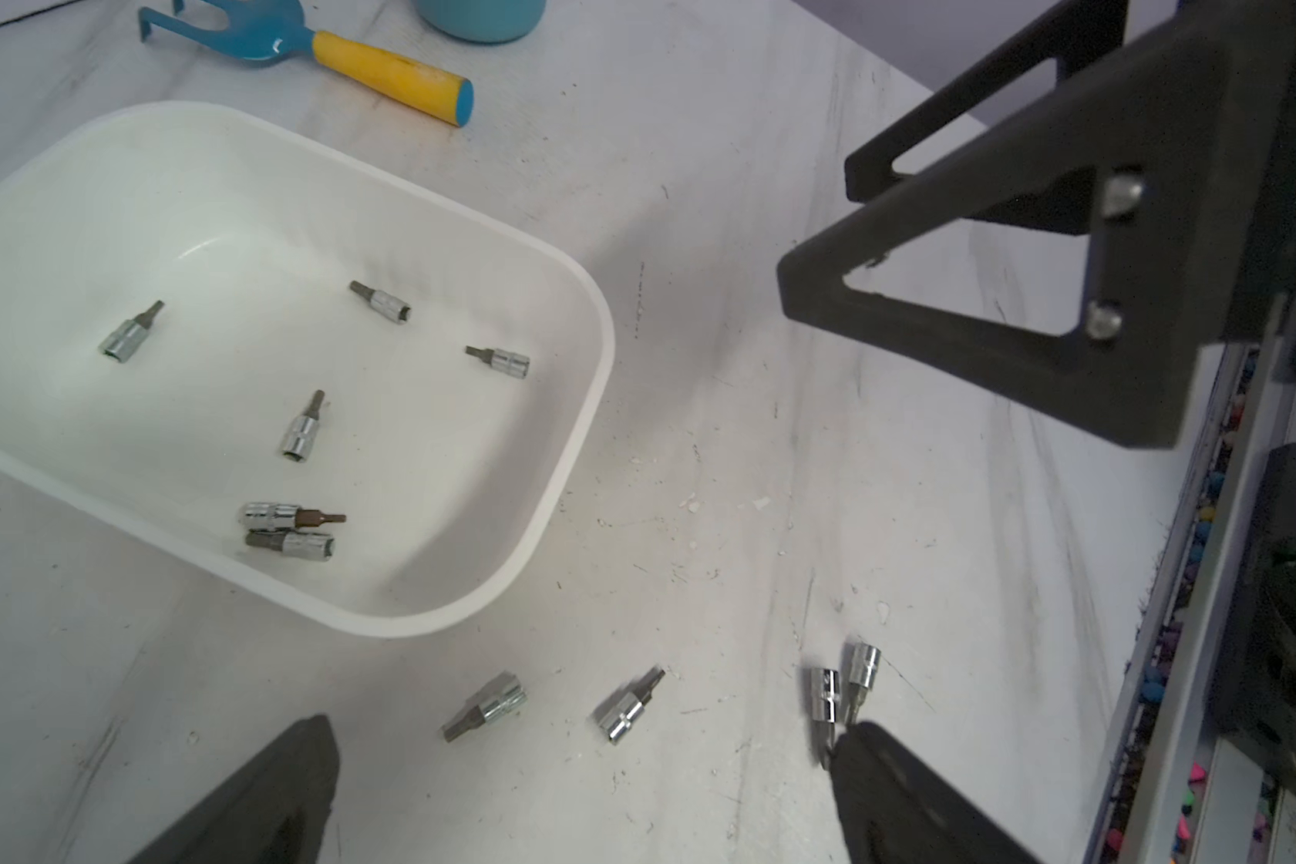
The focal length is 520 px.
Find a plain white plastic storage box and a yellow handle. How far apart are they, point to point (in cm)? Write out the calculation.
Plain white plastic storage box: pixel (190, 206), depth ≈ 25.8 cm
Yellow handle: pixel (436, 91), depth ≈ 32.5 cm
Difference in the image plane ≈ 14.2 cm
Depth difference = 32.5 - 25.8 = 6.7 cm
Distance = √(difference in the image plane² + depth difference²) = √(14.2² + 6.7²) = 15.7 cm
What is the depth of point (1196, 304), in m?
0.086
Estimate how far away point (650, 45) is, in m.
0.410
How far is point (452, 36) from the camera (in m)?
0.379
